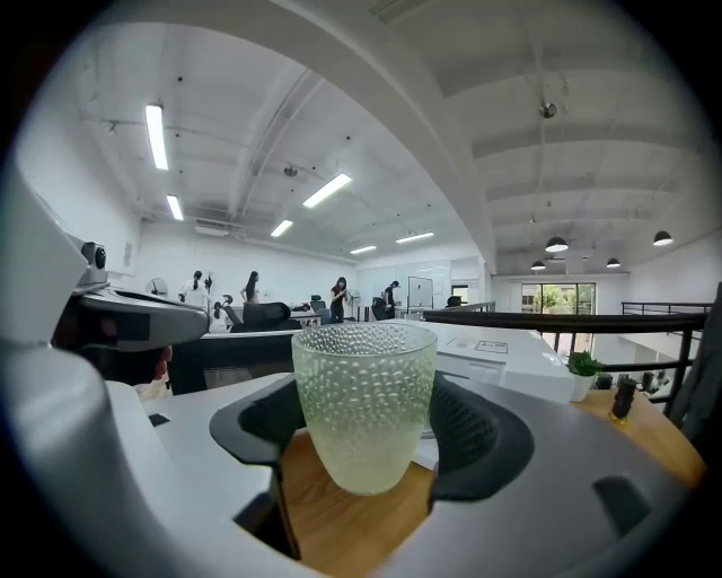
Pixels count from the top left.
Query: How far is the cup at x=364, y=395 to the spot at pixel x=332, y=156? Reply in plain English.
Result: About 401 centimeters apart.
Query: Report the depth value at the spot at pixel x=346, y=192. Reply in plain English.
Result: Roughly 426 centimeters.
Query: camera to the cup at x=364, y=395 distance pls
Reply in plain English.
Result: The camera is 10 centimeters from the cup at x=364, y=395.
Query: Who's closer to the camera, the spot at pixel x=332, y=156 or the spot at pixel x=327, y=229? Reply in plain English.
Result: The spot at pixel x=332, y=156 is closer to the camera.
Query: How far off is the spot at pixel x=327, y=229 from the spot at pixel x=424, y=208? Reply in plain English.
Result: They're about 386 centimeters apart.
